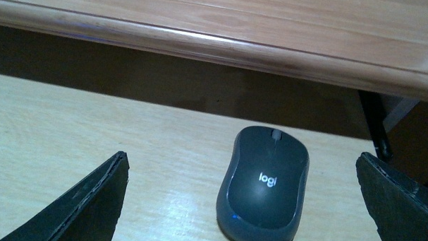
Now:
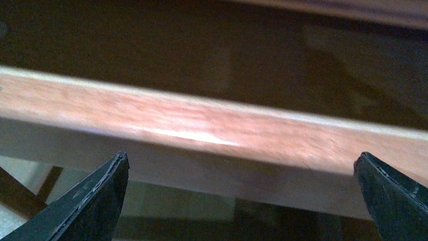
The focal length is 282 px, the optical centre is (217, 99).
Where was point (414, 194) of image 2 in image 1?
on the gripper
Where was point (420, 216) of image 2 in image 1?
on the gripper
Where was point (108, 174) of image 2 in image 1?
on the gripper
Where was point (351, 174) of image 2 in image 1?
moved
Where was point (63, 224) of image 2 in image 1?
on the gripper
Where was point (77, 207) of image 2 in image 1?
on the gripper
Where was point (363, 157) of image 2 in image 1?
on the gripper
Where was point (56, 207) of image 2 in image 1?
on the gripper
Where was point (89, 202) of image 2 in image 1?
on the gripper
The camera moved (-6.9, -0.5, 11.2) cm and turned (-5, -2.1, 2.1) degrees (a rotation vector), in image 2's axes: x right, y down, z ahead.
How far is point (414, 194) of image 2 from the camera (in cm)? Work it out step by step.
Match in image 1: it moves with the camera, so can't triangulate
Depth by eye ≈ 7.7 cm
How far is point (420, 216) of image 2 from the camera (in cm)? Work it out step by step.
Match in image 1: it moves with the camera, so can't triangulate
Depth by eye ≈ 7.3 cm
